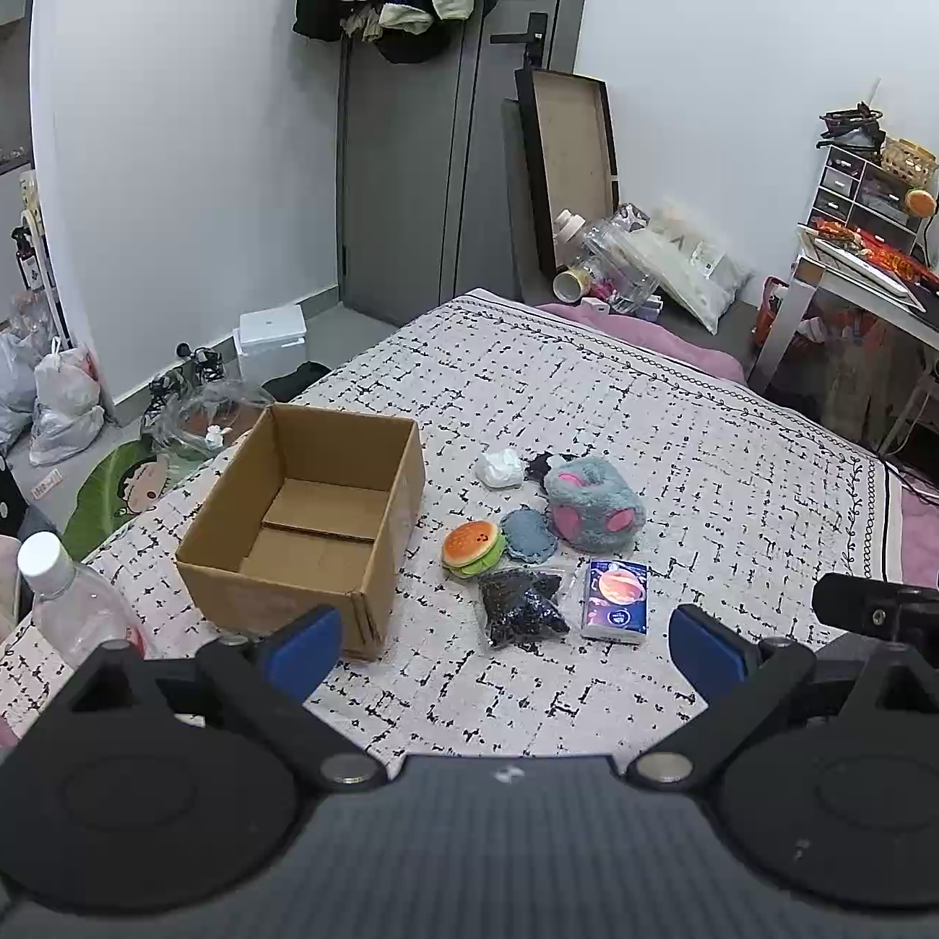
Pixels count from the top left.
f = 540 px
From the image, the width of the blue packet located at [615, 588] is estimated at 5.1 cm.
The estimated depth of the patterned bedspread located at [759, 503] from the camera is 55.9 cm.
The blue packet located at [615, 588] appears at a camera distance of 43.6 cm.
